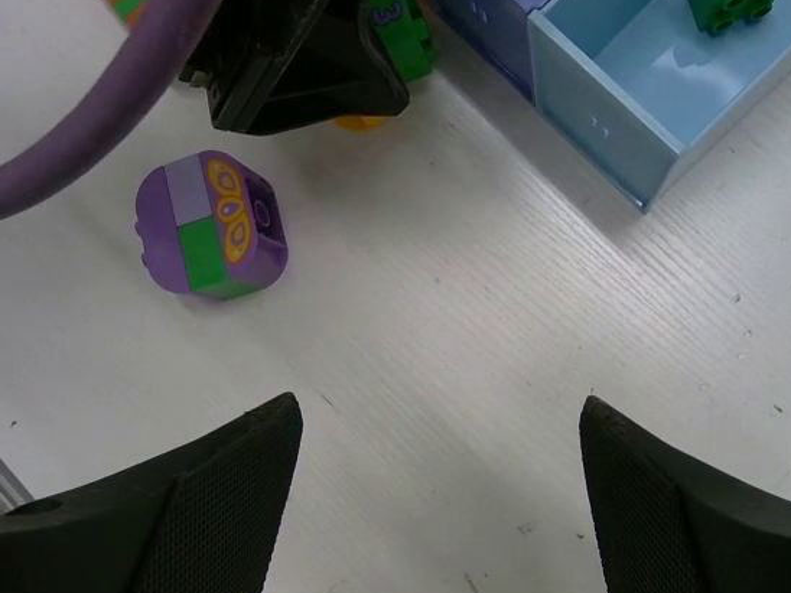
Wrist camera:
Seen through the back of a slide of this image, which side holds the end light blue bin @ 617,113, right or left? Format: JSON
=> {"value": "left"}
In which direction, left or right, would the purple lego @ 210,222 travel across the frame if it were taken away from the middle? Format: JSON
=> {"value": "left"}
